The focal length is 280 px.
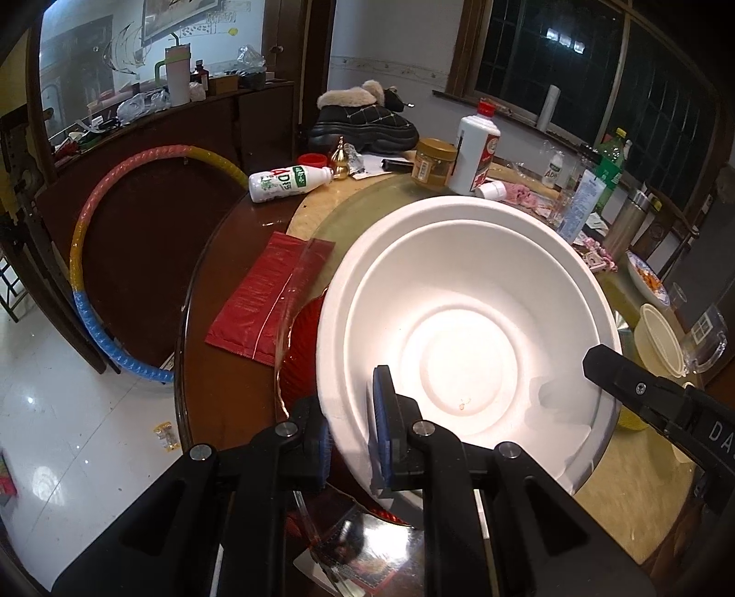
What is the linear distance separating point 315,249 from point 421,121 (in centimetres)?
157.4

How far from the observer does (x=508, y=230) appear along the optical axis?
13.3cm

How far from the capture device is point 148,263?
848 mm

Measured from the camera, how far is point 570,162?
1.14 metres

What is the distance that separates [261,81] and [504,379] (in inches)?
56.48

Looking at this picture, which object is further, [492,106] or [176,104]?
[176,104]

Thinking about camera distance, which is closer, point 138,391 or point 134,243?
point 134,243

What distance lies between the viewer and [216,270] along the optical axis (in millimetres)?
328

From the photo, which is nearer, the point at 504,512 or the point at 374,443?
the point at 504,512

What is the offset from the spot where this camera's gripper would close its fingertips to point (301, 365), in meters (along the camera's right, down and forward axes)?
(-0.032, 0.005, 0.040)

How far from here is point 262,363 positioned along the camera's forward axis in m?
0.25

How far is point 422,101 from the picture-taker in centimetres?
135.1

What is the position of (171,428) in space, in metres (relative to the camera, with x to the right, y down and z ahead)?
(-0.673, 0.471, 0.810)

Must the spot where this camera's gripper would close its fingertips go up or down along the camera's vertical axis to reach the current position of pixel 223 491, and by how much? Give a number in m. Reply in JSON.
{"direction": "down", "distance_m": 0.019}

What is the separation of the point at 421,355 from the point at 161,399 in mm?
1130

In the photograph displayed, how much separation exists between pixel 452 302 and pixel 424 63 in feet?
5.79

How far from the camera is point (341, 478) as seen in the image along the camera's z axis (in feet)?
0.41

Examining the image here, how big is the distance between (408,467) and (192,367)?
0.810 ft

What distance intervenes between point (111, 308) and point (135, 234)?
0.909 ft

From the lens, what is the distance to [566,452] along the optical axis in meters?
0.10

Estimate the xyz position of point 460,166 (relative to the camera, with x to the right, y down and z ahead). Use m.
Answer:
(0.194, -0.247, 0.450)

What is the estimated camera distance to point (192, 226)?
38.63 inches

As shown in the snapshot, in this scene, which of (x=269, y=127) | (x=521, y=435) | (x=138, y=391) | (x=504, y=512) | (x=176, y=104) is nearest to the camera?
(x=504, y=512)

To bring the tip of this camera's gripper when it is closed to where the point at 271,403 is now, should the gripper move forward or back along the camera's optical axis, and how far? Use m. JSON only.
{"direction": "forward", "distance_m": 0.100}

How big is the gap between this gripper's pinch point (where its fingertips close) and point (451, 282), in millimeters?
74

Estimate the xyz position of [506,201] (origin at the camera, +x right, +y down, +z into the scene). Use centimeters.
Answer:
(29.8, -19.4, 47.3)

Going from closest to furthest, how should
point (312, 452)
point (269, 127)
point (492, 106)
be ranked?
point (312, 452) → point (492, 106) → point (269, 127)
